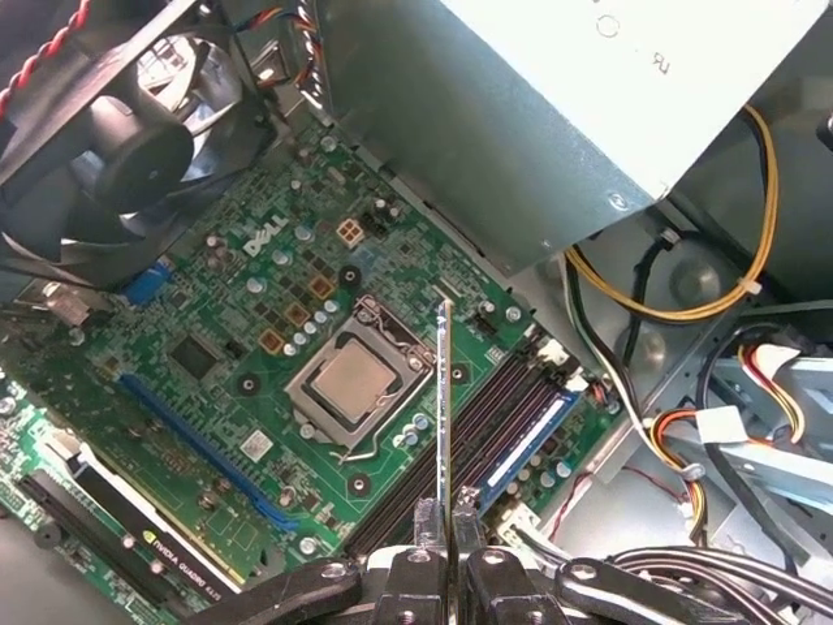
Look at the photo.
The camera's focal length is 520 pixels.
* **the CPU socket breadth:** 6.8 centimeters
* **the motherboard at [244, 397] z-depth:** 26.0 centimeters
